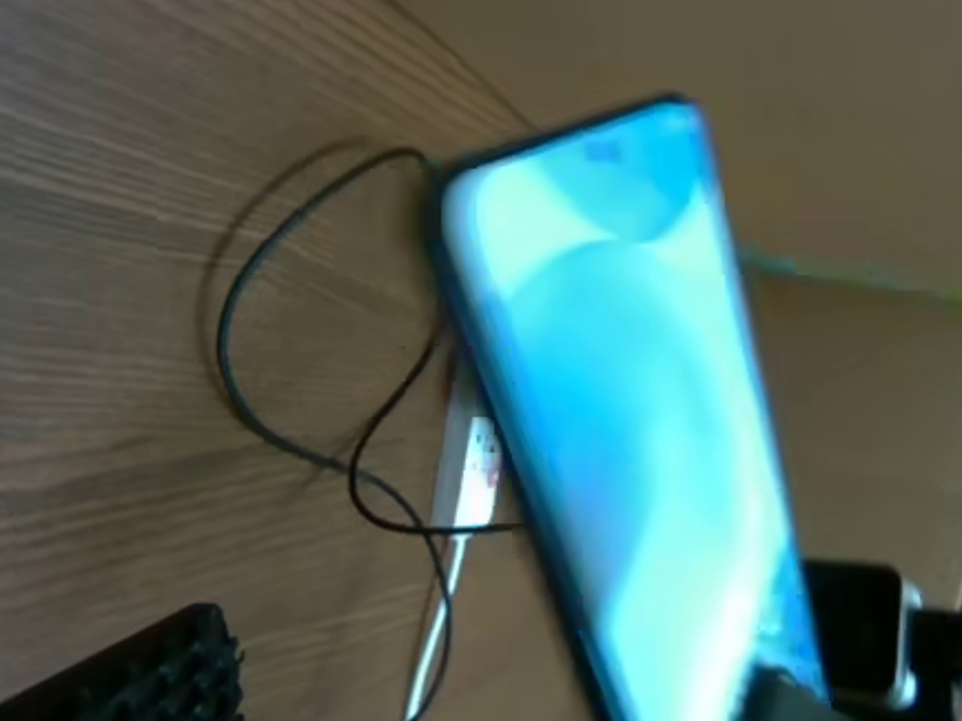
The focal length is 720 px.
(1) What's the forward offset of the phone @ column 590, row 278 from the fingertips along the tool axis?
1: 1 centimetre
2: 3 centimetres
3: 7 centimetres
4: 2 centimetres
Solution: 2
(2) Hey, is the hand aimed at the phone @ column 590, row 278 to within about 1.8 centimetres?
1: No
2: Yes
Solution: 1
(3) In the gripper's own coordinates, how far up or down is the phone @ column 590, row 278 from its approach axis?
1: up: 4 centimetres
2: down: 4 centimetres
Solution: 1
